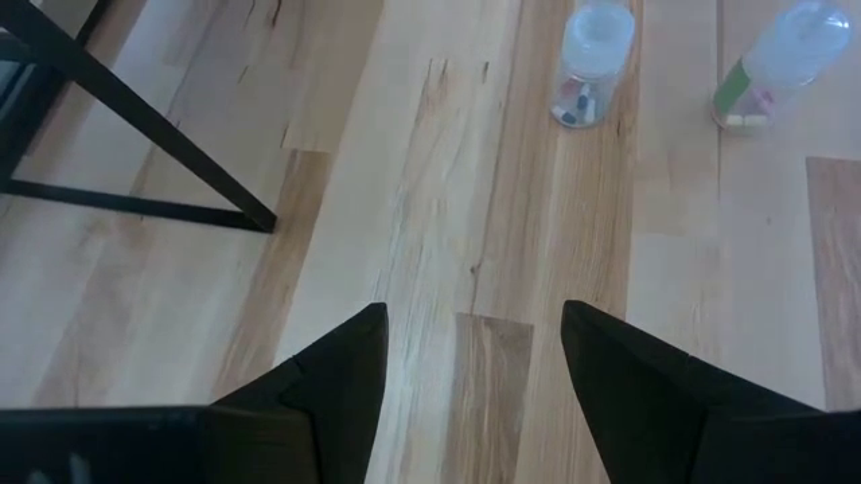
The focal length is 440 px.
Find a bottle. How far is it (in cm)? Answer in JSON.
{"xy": [802, 42], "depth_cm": 19.3}
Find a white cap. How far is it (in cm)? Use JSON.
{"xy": [599, 27], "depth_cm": 20.8}
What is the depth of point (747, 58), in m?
0.21
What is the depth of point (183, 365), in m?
0.24
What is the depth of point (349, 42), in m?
0.30
